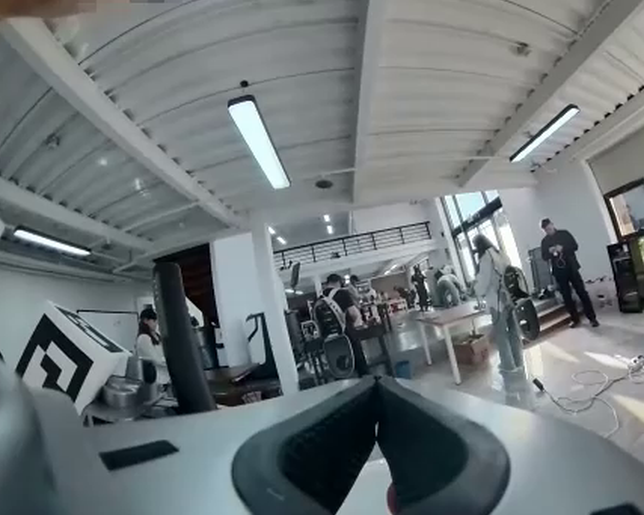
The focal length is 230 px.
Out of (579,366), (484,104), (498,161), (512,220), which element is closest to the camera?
(579,366)

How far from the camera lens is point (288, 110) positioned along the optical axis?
1.841 meters

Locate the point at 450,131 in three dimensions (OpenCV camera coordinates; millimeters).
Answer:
(1440, -1538, 2229)

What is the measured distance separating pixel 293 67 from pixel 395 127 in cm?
123.7

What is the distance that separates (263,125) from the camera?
1584 millimetres

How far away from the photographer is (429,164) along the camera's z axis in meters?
2.924

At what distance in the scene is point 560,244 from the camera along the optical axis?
2.072 metres

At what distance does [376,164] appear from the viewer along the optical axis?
9.298 ft

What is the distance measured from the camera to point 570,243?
1.962 meters

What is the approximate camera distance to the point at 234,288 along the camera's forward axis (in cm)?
384.2

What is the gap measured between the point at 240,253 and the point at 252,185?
1.571 m

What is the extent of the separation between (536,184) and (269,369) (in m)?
5.907

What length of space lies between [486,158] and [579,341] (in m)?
2.749

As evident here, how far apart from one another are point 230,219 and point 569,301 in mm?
5099

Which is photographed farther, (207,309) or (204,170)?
(207,309)

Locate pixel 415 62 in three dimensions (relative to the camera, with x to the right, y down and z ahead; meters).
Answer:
(0.643, -1.571, 1.393)

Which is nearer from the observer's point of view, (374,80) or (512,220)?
(374,80)

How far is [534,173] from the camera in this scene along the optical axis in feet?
10.178

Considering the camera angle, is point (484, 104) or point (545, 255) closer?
point (484, 104)

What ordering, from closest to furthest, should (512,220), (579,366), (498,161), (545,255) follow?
(579,366) < (545,255) < (498,161) < (512,220)

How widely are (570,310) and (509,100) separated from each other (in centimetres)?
301.7

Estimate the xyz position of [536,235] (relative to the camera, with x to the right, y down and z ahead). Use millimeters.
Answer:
(4350, -526, 3389)

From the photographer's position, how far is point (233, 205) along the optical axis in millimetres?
3280
